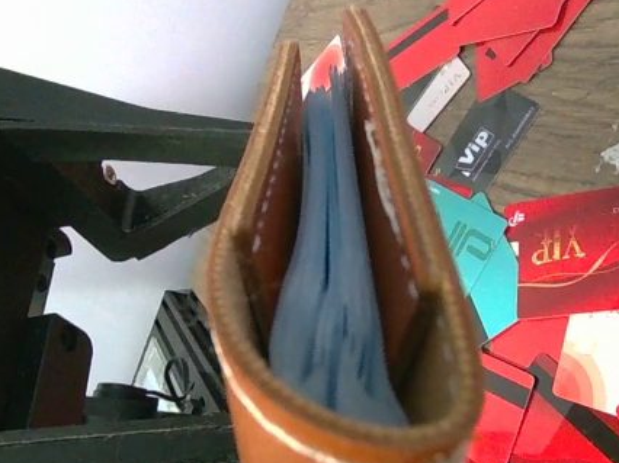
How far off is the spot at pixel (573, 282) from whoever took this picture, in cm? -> 27.5 cm
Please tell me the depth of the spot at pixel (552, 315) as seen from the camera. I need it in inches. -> 11.0 in
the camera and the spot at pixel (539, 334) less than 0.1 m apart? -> no
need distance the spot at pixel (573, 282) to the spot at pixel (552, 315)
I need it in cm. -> 1.9 cm
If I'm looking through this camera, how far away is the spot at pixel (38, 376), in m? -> 0.143 m
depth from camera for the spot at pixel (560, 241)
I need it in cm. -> 28.8 cm
